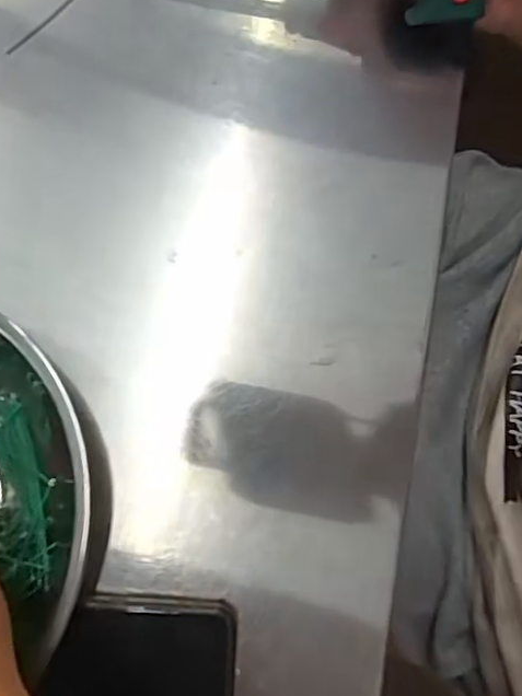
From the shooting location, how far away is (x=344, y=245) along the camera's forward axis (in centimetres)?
31.0

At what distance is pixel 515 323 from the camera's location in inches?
16.43

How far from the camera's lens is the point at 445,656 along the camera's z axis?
1.312ft

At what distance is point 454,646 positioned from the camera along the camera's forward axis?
0.40 meters

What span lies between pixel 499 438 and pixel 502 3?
24.1cm

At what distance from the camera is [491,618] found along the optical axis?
0.38 m

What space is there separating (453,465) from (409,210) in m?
0.17

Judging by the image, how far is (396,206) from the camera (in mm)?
315

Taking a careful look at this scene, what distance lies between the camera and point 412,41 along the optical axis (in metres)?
0.35

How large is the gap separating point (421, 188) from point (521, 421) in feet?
0.49

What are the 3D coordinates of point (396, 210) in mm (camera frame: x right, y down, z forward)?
(70, -74, 315)

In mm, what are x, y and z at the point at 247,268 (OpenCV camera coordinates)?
(-7, -43, 304)

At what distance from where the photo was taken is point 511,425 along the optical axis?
1.214 feet

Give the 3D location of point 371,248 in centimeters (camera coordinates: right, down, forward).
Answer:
(5.6, -5.3, 31.0)

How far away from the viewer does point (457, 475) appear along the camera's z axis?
0.39 meters
